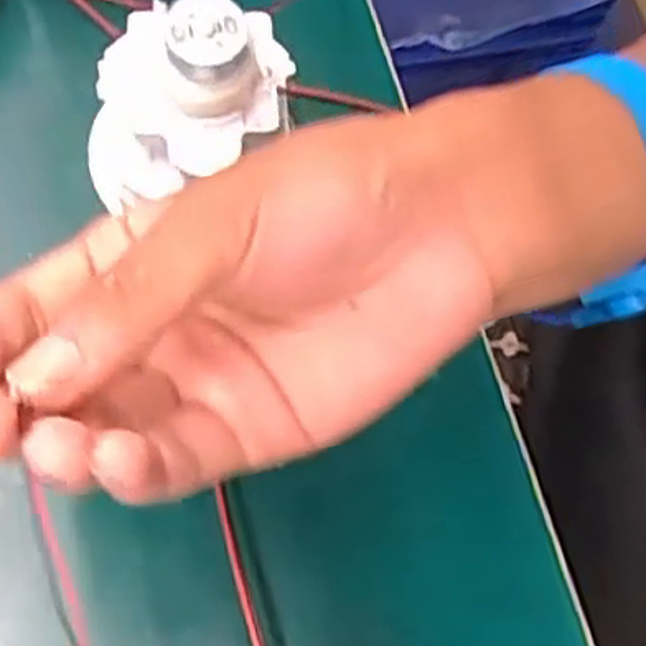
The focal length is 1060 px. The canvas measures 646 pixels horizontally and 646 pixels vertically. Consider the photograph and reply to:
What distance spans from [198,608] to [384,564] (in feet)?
0.191

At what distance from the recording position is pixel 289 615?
1.072 feet

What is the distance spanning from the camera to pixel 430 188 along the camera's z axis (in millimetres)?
249

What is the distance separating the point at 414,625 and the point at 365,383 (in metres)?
0.107

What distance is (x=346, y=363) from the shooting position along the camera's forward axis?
25.7 centimetres

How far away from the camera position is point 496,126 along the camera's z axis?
0.873 ft

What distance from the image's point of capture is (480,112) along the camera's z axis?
27.0cm

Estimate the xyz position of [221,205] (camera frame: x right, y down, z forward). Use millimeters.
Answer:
(-22, -26, 231)

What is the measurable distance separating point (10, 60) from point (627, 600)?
0.881 feet

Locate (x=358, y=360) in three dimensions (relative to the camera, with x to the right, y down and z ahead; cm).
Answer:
(0.8, 0.8, 25.7)

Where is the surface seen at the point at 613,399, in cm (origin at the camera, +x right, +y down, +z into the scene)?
(9.2, 2.3, 36.3)

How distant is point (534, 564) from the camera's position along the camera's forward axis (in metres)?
0.344

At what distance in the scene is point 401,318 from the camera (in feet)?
0.845

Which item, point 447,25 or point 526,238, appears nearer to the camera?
point 526,238

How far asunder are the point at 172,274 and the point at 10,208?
6.14 inches

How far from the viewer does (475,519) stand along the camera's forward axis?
0.343 m

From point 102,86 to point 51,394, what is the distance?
6.28 inches

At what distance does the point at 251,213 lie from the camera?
23.0 centimetres

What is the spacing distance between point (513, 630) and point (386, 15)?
579 mm
